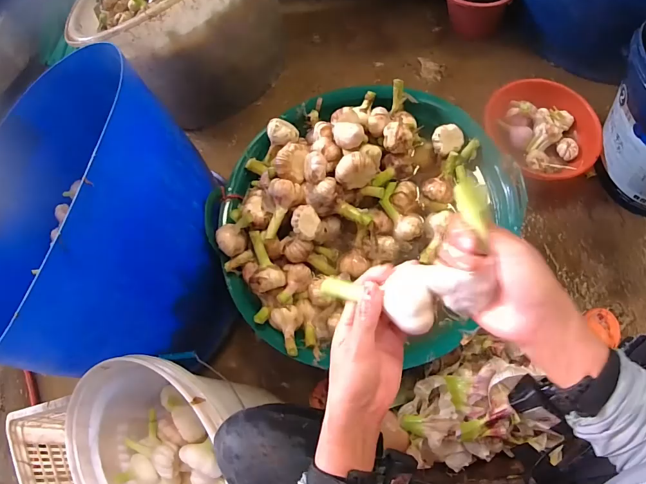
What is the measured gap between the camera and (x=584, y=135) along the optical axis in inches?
29.16

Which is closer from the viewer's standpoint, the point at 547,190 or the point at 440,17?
the point at 547,190

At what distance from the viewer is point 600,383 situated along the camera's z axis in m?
0.236

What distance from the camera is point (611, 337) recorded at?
590 mm

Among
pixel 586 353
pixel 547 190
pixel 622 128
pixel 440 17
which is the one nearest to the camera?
pixel 586 353

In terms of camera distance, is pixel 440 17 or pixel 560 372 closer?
pixel 560 372

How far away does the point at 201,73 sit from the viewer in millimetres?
910

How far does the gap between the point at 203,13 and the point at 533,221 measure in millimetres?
870

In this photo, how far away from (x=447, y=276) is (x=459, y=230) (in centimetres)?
3.8

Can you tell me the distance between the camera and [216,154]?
1034 millimetres

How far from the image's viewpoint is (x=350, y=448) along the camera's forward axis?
0.976 feet

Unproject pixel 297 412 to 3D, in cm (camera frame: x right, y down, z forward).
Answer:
(-3.4, 19.0, 41.3)

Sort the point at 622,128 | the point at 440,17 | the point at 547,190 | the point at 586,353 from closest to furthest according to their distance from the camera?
1. the point at 586,353
2. the point at 622,128
3. the point at 547,190
4. the point at 440,17

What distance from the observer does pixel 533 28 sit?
2.858 ft

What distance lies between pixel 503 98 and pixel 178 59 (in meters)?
0.774

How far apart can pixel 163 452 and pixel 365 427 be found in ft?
1.358

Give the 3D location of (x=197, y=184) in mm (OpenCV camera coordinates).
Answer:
(-222, -94, 666)

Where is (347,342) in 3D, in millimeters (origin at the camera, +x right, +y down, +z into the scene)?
(18, 80, 308)

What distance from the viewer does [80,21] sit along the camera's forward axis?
2.717 feet

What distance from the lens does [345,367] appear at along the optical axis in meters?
0.300

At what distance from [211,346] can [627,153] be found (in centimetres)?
92.7

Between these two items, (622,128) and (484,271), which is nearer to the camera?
(484,271)

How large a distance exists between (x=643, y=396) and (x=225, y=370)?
2.485 feet
